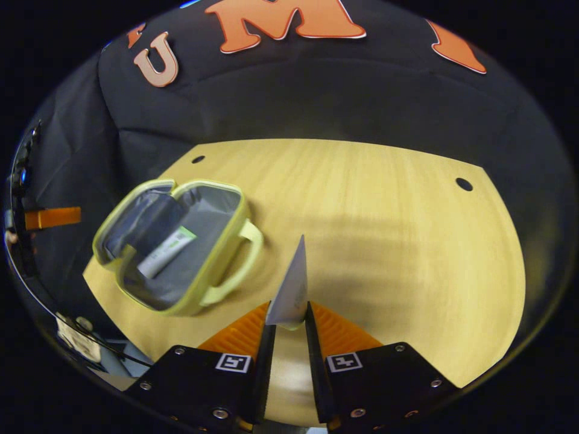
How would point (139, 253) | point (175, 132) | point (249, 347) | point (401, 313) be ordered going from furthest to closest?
point (175, 132) > point (139, 253) > point (401, 313) > point (249, 347)

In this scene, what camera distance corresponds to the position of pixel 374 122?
446 mm

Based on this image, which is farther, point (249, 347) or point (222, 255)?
point (222, 255)

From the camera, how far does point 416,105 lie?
338 mm

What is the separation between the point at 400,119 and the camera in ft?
1.321

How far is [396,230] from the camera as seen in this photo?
0.334m

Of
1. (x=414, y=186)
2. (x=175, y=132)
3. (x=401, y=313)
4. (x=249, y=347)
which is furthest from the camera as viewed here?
(x=175, y=132)

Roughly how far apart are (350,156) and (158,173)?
808 millimetres

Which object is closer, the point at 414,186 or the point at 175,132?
the point at 414,186

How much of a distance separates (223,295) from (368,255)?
9.60 inches

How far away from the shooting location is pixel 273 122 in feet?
1.832

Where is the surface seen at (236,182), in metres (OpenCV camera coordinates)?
(-0.147, -0.109, 0.516)

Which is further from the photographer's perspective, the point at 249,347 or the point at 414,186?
the point at 414,186

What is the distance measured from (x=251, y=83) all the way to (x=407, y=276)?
2.108ft

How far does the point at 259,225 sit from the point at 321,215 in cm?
12.7

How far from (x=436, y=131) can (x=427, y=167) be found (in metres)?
0.132

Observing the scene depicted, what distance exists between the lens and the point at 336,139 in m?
0.561

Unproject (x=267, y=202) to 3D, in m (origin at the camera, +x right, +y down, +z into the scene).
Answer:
(-0.050, -0.037, 0.441)

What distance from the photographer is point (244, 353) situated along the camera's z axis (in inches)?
2.79

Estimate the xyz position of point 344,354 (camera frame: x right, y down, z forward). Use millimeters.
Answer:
(25, 70, 64)

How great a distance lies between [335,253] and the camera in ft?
1.070

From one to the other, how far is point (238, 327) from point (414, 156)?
0.628m

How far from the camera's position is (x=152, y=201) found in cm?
45.6
